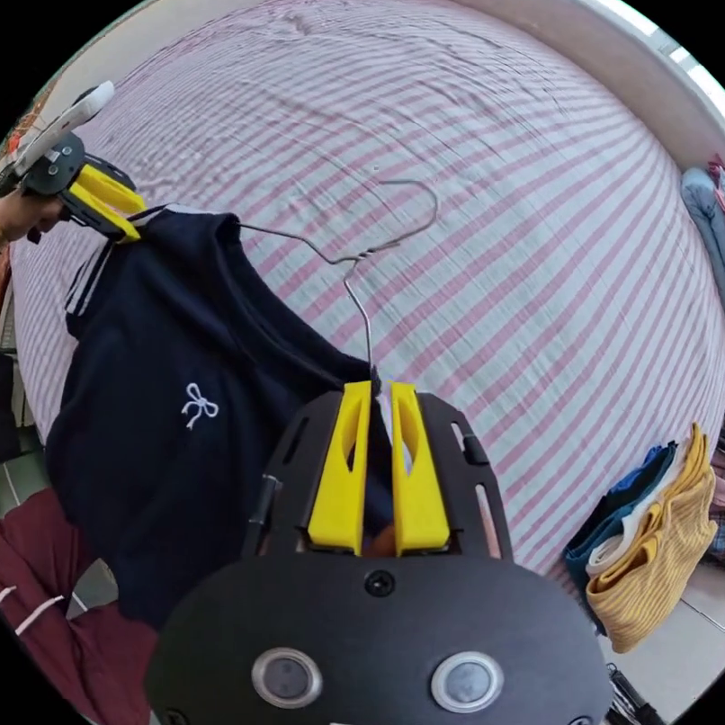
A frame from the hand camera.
Point 317,358 has a depth from the camera of 9.3 inches.
From where the picture was taken, point 500,245 is about 9.8 inches away.
The straight-line distance between point 478,308 and point 572,508 is 12.0 inches.
Measured from the camera, point 381,191 is 10.0 inches away.
Point 228,382 sits 9.3 inches from the camera.
The image puts point 572,508 at a depth of 9.2 inches.
The range from the camera to point 186,390 is 9.3 inches.
Measured from the camera, point 478,308 is 9.7 inches away.
